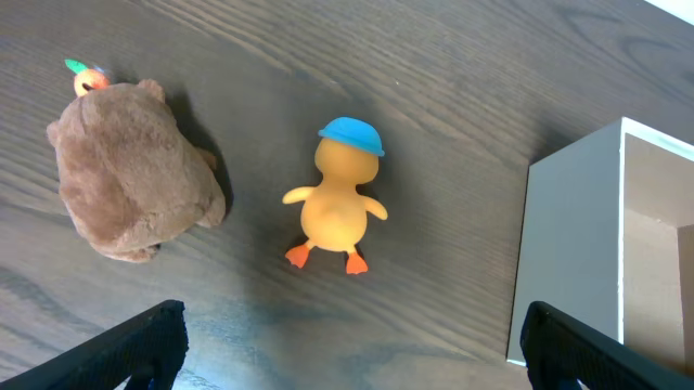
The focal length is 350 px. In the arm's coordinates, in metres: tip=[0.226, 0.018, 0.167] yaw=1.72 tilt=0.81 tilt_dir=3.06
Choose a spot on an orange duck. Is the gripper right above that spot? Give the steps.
Orange duck: at (341, 195)
Where the gripper would land: (289, 317)
Gap right in the image ≈ 0.029 m
Gap up in the image ≈ 0.085 m
Image right, in the arm's axes = (cos(yaw), sin(yaw)) = (cos(1.72), sin(1.72)) = (-0.149, 0.989)
Image up, in the arm's axes = (-sin(yaw), cos(yaw)) = (-0.989, -0.149)
Move = gap right · image right + gap up · image up = 0.029 · (-0.149, 0.989) + 0.085 · (-0.989, -0.149) = (-0.088, 0.016) m
Target = tip + move = (0.226, 0.018) + (-0.088, 0.016) = (0.138, 0.034) m
Length of the move = √((-0.088)² + 0.016²) = 0.089 m
Lined up (within 0.02 m)? 0.089 ≥ 0.02, so no
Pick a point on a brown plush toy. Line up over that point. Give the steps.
Brown plush toy: at (129, 172)
Where the gripper would land: (289, 317)
Gap right in the image ≈ -0.098 m
Gap up in the image ≈ 0.074 m
Image right, in the arm's axes = (cos(yaw), sin(yaw)) = (cos(1.72), sin(1.72)) = (-0.149, 0.989)
Image up, in the arm's axes = (-sin(yaw), cos(yaw)) = (-0.989, -0.149)
Move = gap right · image right + gap up · image up = -0.098 · (-0.149, 0.989) + 0.074 · (-0.989, -0.149) = (-0.059, -0.108) m
Target = tip + move = (0.226, 0.018) + (-0.059, -0.108) = (0.167, -0.090) m
Length of the move = √((-0.059)² + (-0.108)²) = 0.123 m
Lined up already (within 0.02 m)? 0.123 ≥ 0.02, so no
